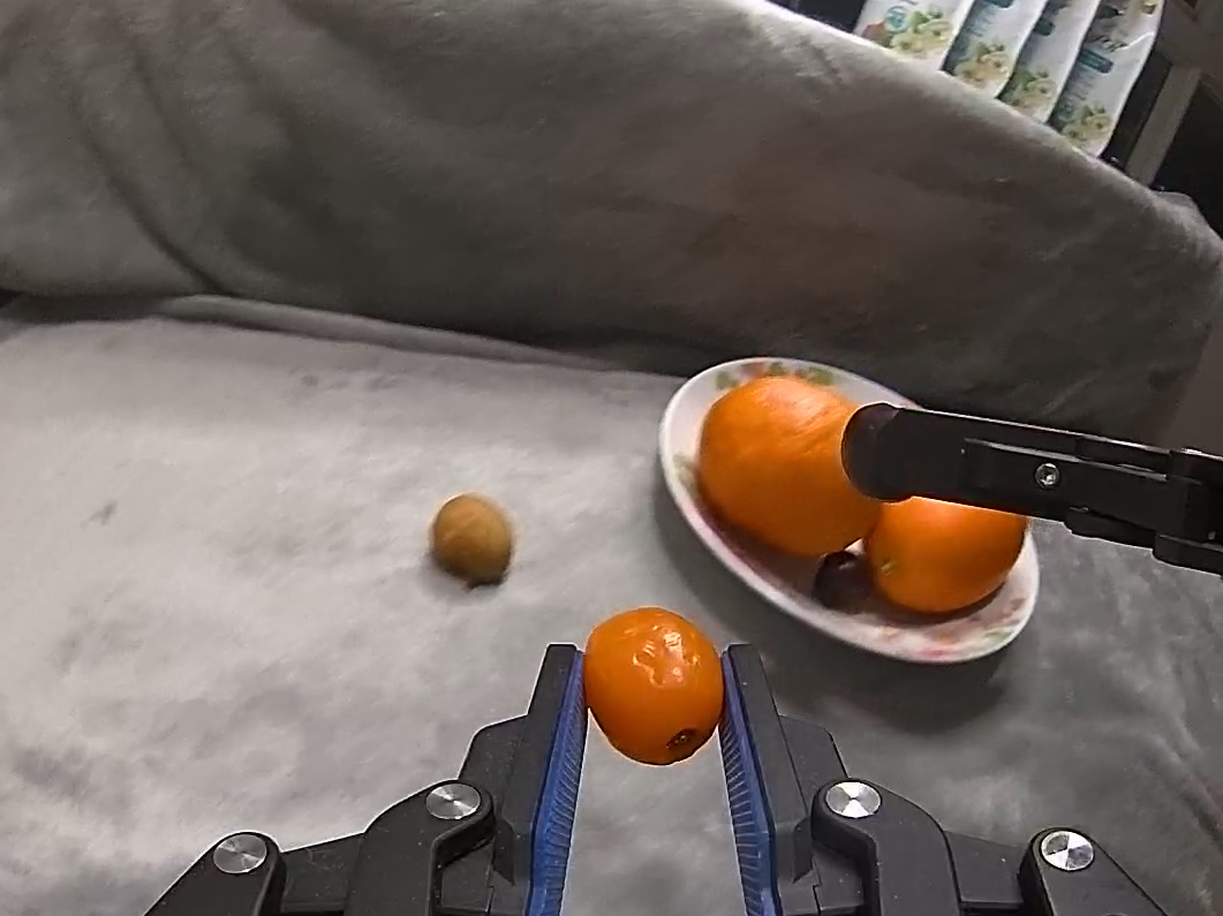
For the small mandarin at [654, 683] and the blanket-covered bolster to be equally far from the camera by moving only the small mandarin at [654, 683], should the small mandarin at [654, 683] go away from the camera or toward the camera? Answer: away from the camera
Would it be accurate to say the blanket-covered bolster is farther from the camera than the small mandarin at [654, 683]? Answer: yes
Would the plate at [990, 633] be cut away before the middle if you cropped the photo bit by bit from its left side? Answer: no
